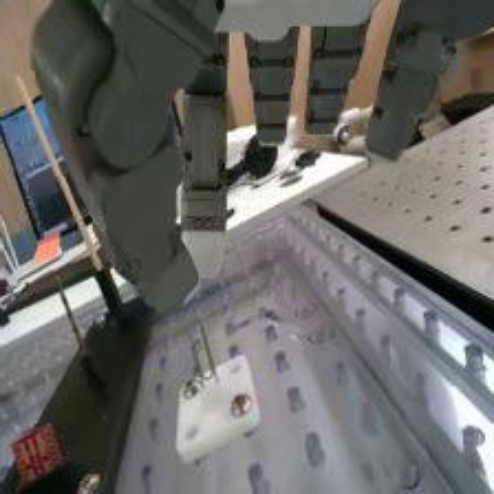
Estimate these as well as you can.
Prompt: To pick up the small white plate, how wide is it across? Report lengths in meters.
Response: Roughly 0.039m.

